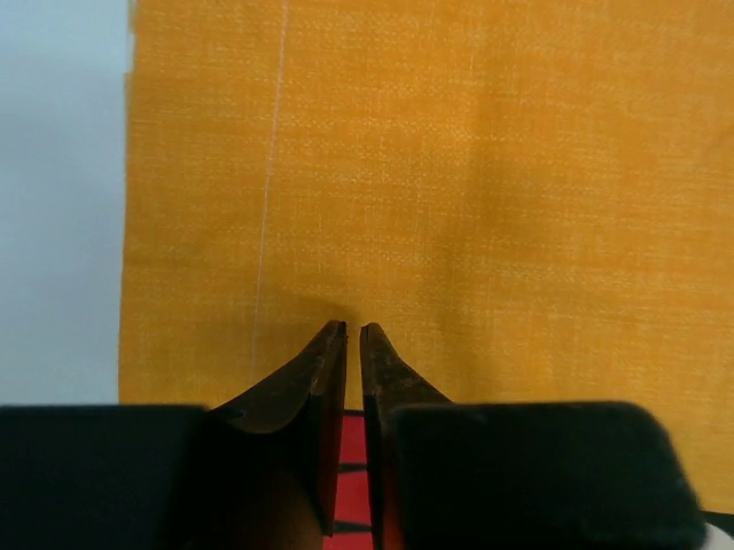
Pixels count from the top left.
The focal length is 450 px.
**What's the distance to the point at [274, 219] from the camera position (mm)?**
145 mm

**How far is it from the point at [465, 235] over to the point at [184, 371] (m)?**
0.105 m

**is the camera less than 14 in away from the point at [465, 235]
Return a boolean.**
True

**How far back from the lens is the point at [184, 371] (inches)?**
5.9 in

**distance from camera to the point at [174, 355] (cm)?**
15.0 cm

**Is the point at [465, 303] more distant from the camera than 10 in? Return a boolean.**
False

